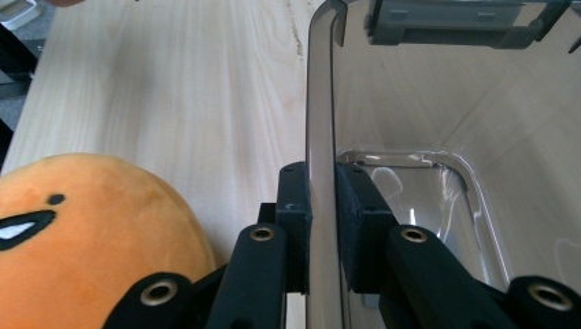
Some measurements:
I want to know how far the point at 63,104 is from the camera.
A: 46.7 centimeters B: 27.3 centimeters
B

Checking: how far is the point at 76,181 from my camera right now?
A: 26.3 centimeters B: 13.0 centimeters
B

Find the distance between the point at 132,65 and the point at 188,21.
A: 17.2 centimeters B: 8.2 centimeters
B

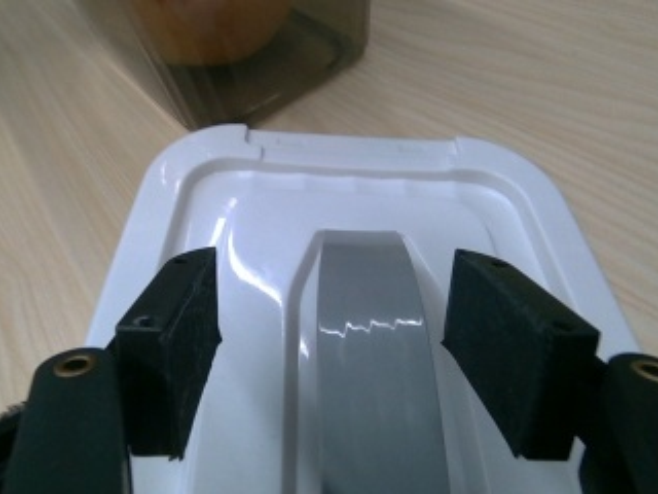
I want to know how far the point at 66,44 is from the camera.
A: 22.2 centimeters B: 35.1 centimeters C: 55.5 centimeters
B

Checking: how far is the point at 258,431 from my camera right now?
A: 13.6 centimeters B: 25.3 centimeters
A

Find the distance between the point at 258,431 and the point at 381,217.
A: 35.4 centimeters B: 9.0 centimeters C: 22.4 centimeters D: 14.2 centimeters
B

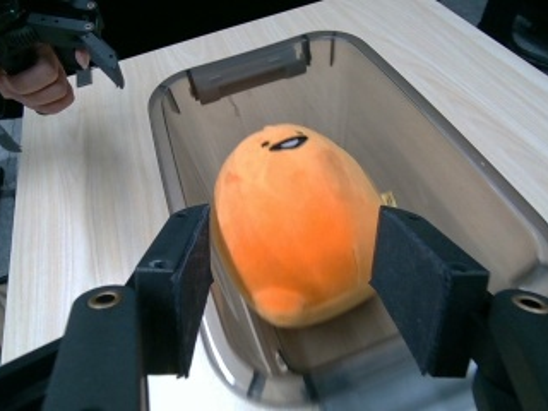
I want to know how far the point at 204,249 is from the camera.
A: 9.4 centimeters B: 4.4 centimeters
A

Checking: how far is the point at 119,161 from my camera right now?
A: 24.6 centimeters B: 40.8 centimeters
B

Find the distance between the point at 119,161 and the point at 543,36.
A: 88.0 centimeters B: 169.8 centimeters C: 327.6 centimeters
B

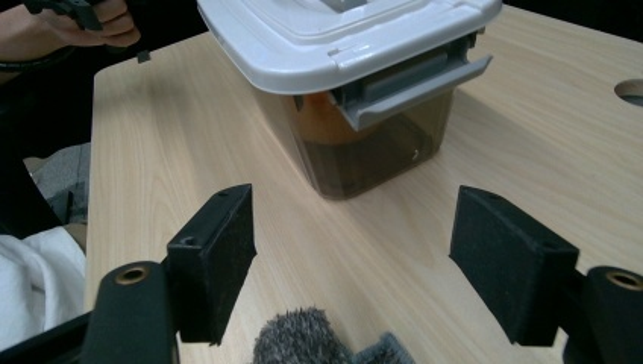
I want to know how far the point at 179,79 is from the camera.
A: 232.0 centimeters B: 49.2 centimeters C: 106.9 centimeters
B

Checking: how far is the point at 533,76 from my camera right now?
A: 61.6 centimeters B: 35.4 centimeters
B

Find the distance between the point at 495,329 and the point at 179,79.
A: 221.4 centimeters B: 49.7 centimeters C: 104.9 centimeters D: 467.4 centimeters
B

